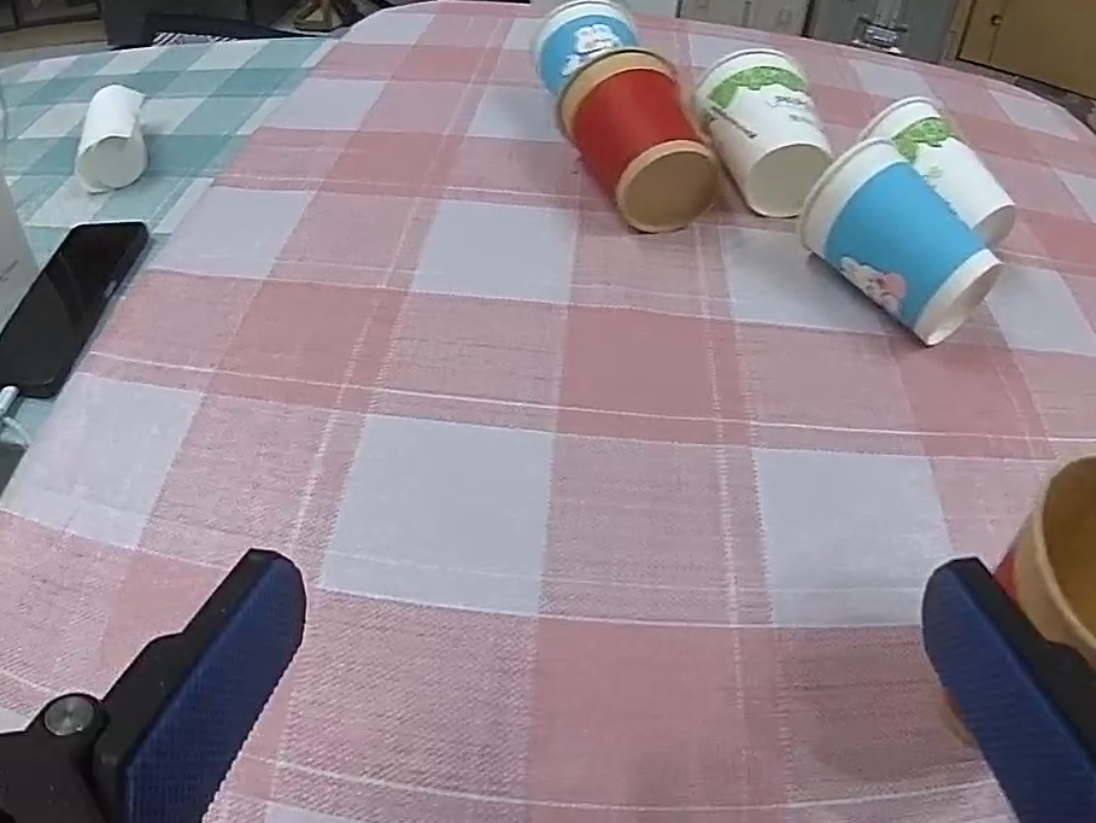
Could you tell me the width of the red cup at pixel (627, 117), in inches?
2.4 inches wide.
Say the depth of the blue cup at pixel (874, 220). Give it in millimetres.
Somewhere near 325 millimetres.
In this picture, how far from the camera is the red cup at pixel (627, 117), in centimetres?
That's 36.7 centimetres.
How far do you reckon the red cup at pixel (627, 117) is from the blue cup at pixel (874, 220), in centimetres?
roughly 13.5 centimetres
